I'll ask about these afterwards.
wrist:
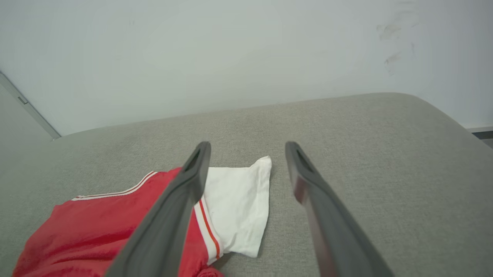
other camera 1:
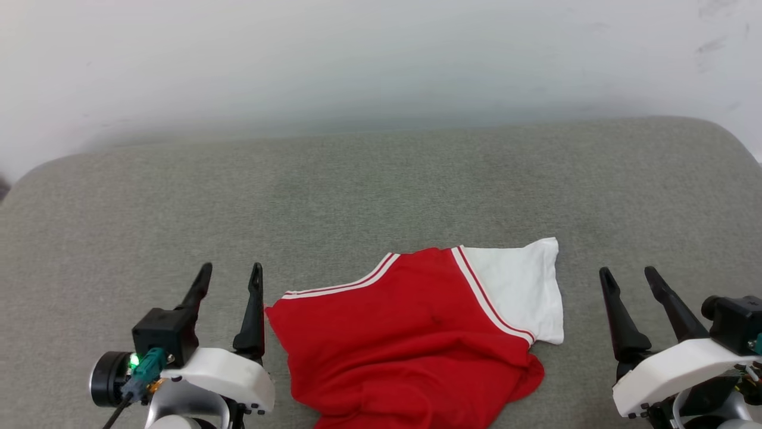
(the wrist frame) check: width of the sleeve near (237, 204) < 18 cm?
Yes.
